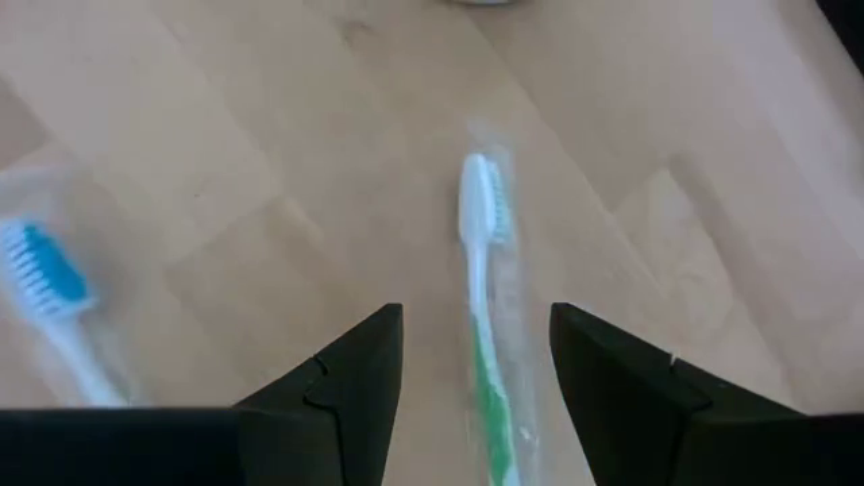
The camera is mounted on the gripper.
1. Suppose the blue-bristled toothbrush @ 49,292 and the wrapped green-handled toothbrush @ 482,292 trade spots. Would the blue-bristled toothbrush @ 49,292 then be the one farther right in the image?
yes
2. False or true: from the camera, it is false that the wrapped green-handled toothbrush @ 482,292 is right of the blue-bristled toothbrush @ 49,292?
false
